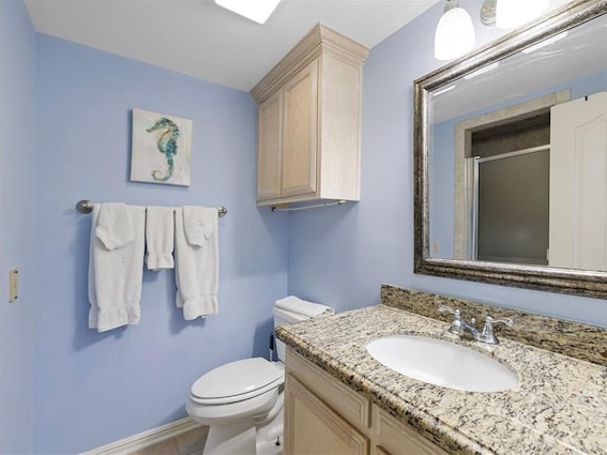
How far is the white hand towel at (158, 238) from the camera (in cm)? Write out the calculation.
Opposite edges: (159, 206), (159, 270)
Actual size ≈ 37.1 cm
Size in the image = 270 − 206 = 64 px
Focal length ≈ 290 px
Distance = focal length × actual size / size in the image = 290 × 37.1 / 64 = 168.1 cm
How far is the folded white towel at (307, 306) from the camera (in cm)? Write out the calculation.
Opposite edges: (279, 298), (330, 313)
Actual size ≈ 32.6 cm
Size in the image = √((330 − 279)² + (313 − 298)²) = 53 px
Distance = focal length × actual size / size in the image = 290 × 32.6 / 53 = 178.4 cm
